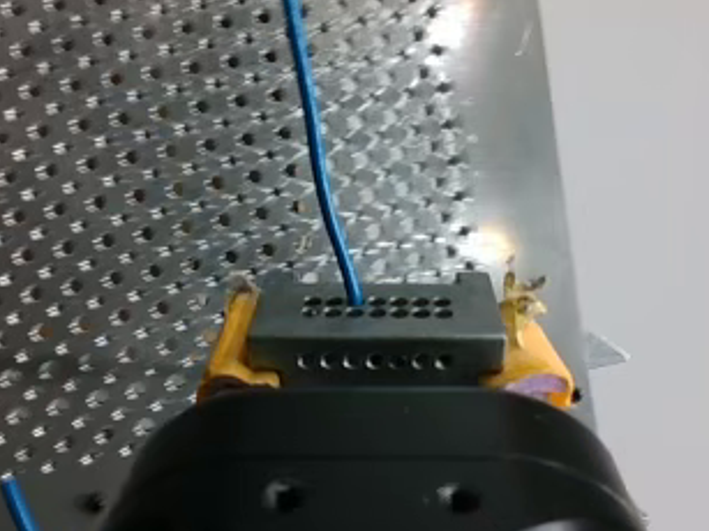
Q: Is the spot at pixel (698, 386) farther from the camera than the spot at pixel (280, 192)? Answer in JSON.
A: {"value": true}
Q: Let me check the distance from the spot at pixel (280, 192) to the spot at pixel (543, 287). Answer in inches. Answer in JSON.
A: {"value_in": 6.4}
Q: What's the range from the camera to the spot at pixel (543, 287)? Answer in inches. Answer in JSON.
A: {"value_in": 15.9}
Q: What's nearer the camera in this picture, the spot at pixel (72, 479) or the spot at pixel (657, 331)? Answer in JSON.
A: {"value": "spot at pixel (72, 479)"}
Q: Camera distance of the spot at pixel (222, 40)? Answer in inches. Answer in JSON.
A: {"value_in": 14.7}
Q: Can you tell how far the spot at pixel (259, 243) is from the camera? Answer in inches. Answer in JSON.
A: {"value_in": 15.0}
